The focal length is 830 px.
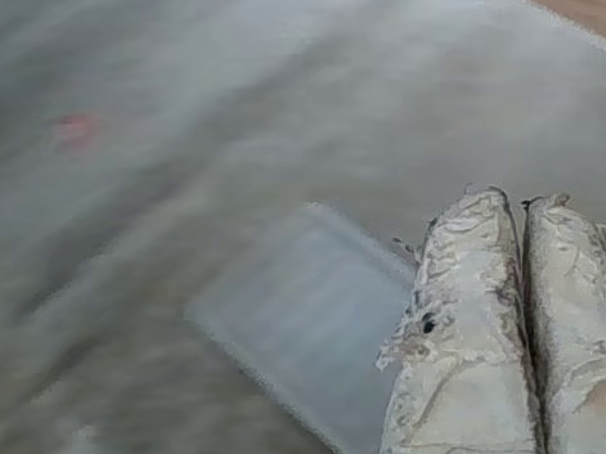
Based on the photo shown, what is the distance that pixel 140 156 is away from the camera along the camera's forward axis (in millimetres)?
1062

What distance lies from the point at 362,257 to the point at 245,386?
0.179 meters

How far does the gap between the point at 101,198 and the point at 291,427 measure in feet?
1.312

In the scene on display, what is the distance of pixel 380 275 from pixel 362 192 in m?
0.120

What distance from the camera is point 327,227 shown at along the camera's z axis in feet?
3.002

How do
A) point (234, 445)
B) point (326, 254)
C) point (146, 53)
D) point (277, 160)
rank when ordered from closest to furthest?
point (234, 445) → point (326, 254) → point (277, 160) → point (146, 53)

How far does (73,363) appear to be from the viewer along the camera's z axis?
896 mm

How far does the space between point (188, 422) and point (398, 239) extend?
28.0cm

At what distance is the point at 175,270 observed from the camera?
36.84 inches

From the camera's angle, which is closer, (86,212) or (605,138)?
(605,138)

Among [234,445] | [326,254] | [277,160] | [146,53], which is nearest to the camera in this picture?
[234,445]

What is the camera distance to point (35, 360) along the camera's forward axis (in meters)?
0.911

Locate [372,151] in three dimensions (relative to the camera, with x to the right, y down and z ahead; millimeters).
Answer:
(82, -87, 970)

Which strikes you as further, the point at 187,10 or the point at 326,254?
the point at 187,10

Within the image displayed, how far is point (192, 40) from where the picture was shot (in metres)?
1.177

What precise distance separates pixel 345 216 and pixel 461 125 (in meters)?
0.180

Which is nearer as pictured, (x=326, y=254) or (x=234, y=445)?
(x=234, y=445)

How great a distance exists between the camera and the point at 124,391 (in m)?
0.858

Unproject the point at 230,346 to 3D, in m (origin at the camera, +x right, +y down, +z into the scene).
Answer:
(-0.070, 0.122, 0.855)

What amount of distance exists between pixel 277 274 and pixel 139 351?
0.160 meters

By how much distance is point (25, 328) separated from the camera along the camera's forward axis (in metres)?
0.942

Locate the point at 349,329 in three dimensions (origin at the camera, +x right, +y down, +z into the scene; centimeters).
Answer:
(4.7, 10.4, 82.8)

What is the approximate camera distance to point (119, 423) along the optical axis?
83.8cm
